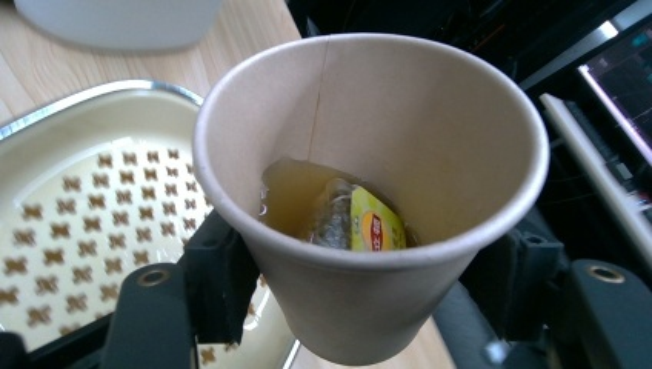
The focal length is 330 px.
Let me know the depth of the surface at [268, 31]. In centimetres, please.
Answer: 48.1 centimetres
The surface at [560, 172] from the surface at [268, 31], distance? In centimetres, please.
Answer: 172.2 centimetres
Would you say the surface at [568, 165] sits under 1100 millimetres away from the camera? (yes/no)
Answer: No
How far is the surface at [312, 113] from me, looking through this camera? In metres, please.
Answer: 0.107 metres
